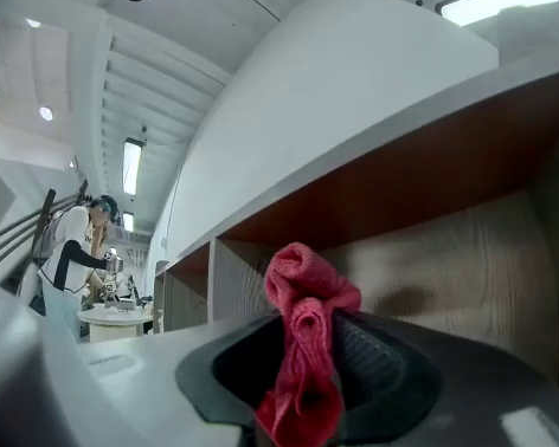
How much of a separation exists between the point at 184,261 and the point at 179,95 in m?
1.98

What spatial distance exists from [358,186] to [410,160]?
27mm

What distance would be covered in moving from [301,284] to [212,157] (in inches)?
32.26

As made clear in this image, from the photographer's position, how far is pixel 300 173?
86 mm

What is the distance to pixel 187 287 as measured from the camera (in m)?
0.39

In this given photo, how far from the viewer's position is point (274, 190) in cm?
10.0

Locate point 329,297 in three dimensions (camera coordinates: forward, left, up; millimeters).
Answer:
(102, -30, -46)

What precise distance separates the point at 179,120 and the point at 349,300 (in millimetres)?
2346

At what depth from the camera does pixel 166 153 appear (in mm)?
2148

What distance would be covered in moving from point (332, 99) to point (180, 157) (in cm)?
256.2

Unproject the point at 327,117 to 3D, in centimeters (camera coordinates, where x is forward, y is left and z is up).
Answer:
(26.6, -7.7, 18.0)

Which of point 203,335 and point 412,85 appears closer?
point 203,335

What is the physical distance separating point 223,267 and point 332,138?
0.758 feet

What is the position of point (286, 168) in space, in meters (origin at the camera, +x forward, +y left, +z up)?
(0.318, -0.011, 0.101)

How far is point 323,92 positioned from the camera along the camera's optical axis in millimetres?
288

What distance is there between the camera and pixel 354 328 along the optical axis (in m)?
0.07

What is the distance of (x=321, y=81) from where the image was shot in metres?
0.30

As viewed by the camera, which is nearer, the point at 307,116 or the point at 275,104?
the point at 307,116

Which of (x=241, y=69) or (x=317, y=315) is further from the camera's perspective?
(x=241, y=69)

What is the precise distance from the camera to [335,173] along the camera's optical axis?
0.237 feet

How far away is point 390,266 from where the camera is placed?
0.507 ft

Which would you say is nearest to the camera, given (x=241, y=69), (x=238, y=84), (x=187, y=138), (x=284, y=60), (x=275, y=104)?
(x=275, y=104)

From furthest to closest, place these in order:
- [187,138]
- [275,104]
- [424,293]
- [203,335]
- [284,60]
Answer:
[187,138]
[284,60]
[275,104]
[424,293]
[203,335]
